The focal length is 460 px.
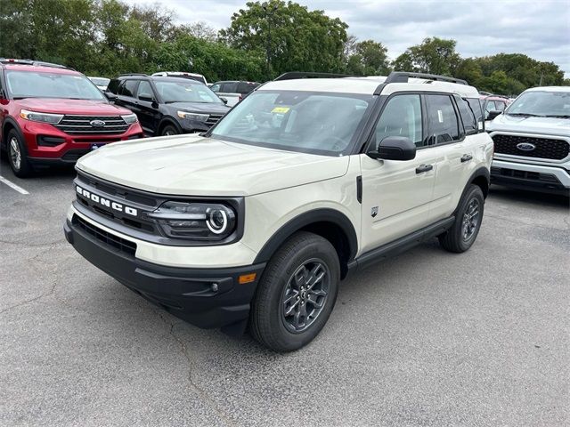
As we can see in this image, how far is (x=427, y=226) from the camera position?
4.30 metres

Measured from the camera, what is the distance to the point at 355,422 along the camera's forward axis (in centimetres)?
249

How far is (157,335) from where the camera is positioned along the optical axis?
3.21 meters

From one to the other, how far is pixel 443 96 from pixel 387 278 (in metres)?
1.89

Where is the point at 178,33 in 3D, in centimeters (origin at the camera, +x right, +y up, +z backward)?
(-1162, 1970, -4981)

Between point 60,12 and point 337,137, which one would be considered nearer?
point 337,137

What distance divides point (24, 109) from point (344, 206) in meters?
5.91

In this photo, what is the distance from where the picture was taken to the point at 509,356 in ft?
10.5

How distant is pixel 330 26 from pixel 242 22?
13.5 m

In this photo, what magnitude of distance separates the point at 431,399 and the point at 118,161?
8.12 feet

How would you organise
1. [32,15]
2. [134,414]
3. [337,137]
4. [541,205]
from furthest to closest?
[32,15] → [541,205] → [337,137] → [134,414]

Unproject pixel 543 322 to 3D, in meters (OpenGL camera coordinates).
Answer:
(2.12, -0.89, -3.73)

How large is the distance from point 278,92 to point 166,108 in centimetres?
570

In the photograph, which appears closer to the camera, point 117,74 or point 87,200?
point 87,200

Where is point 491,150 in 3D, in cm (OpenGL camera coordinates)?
(241, 74, -534)

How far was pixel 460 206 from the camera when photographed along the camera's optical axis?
4.88 meters

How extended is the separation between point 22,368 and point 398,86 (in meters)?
3.40

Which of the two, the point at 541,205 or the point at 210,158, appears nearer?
the point at 210,158

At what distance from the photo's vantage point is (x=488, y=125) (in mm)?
8281

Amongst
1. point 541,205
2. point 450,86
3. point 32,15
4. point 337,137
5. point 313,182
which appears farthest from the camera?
point 32,15

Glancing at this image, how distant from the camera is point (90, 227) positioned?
3062 mm

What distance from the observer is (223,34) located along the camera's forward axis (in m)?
46.3

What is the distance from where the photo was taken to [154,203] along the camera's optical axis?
2592mm
